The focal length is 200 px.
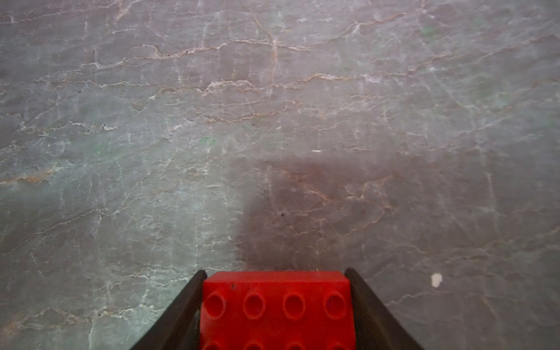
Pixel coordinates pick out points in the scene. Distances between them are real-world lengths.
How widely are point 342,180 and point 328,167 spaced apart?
0.040 feet

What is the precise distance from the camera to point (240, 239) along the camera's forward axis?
0.422 ft

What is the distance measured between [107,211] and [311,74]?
0.595ft

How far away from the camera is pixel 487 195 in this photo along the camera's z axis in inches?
4.67

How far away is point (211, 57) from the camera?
171mm

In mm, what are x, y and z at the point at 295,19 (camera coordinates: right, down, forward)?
(17, -123, 171)

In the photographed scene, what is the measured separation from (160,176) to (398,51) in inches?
7.94

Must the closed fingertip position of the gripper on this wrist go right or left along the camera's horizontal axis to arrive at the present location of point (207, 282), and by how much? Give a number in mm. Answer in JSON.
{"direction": "left", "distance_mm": 30}

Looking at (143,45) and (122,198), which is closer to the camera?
(122,198)

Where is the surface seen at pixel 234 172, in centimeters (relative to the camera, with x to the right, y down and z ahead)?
(-3.0, 0.1, 14.1)

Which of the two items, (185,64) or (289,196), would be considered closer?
(289,196)

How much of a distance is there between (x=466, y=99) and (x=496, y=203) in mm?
67

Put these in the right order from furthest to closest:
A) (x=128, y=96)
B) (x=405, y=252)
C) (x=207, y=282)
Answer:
(x=128, y=96)
(x=405, y=252)
(x=207, y=282)

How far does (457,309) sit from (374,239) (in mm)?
51

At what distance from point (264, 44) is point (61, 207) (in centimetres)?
20.0

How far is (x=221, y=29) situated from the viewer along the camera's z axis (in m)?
0.178

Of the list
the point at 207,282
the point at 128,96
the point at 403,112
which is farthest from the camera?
the point at 128,96

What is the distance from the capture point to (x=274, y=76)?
0.519 ft

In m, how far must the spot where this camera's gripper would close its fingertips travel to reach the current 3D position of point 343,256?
0.046

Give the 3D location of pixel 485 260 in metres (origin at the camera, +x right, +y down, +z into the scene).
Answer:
(0.118, 0.047, 0.110)

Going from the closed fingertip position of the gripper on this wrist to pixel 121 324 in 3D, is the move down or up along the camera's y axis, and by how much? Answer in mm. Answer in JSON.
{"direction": "down", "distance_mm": 39}

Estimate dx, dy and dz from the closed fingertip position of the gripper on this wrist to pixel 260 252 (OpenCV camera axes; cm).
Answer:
(-1.1, -0.3, 3.0)

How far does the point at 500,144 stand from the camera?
0.411ft

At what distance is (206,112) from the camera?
0.157 meters

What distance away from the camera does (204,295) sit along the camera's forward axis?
79 mm

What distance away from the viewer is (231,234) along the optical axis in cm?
13.0

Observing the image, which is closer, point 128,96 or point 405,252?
point 405,252
